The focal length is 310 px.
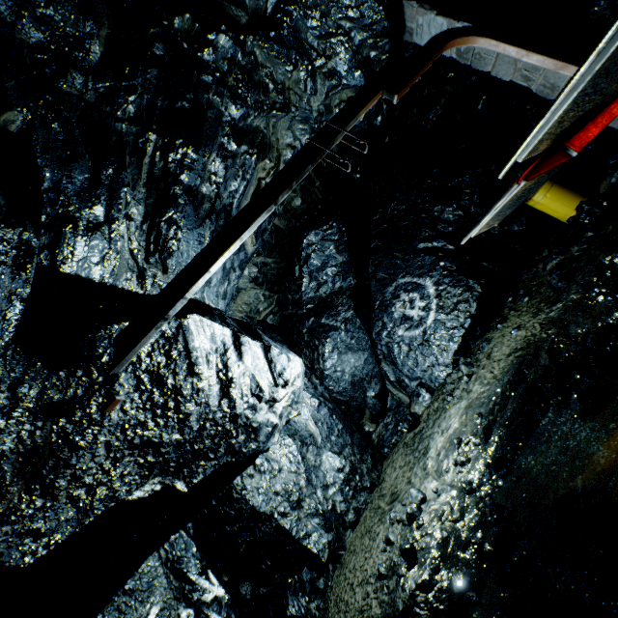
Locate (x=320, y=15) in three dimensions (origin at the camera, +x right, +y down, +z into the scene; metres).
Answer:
(0.15, -4.03, 4.25)

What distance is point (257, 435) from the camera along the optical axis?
4816 millimetres

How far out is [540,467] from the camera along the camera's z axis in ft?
12.8

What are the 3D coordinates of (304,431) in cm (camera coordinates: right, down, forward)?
(-11, 320, 809)

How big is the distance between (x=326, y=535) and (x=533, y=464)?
4417mm

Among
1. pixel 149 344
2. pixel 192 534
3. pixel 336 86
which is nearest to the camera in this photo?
pixel 149 344

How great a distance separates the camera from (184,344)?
3.48 meters

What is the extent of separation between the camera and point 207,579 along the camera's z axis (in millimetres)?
5590

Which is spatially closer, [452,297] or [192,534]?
[192,534]

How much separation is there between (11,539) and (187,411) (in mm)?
1647

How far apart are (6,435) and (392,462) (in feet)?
26.1

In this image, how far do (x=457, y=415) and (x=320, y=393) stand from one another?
12.2ft

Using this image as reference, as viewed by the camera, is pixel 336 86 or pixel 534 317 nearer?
pixel 336 86

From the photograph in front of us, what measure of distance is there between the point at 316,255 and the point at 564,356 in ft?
22.3

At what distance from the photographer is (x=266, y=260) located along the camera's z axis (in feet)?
28.9

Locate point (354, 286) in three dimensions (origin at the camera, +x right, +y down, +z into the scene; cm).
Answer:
(147, -73, 988)

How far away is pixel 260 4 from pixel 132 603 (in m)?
8.87

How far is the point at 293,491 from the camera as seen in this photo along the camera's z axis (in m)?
6.74

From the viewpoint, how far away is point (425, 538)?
4.56 metres

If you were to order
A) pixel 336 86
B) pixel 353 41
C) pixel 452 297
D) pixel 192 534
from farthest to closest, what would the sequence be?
pixel 452 297 → pixel 192 534 → pixel 336 86 → pixel 353 41

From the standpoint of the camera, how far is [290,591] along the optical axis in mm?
5645

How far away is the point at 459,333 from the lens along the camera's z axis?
27.4 feet

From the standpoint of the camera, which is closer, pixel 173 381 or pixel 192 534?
pixel 173 381
